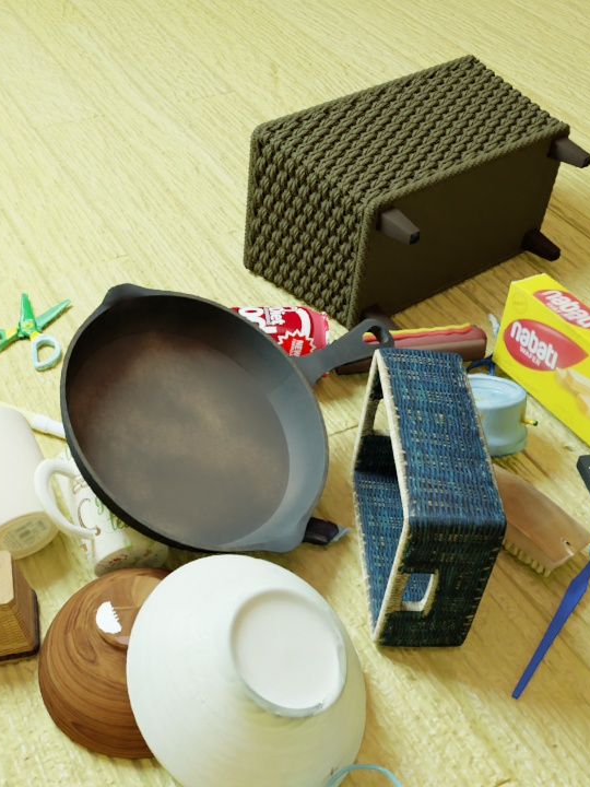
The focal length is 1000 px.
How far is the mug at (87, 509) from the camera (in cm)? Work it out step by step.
Edges: (44, 459), (153, 567)
Real size ≈ 11.7 cm
Size in the image = √((153 − 44)² + (567 − 459)²) = 153 px
Depth = focal length × real size / size in the image = 1000 × 11.7 / 153 = 76.5 cm
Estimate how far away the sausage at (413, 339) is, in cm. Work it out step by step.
Edges: (335, 370), (485, 354)
Real size ≈ 14.5 cm
Size in the image = √((485 − 335)² + (370 − 354)²) = 151 px
Depth = focal length × real size / size in the image = 1000 × 14.5 / 151 = 96.0 cm
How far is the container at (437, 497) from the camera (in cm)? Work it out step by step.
Edges: (409, 349), (447, 647)
Real size ≈ 22.7 cm
Size in the image = √((447 − 409)² + (647 − 349)²) = 300 px
Depth = focal length × real size / size in the image = 1000 × 22.7 / 300 = 75.7 cm
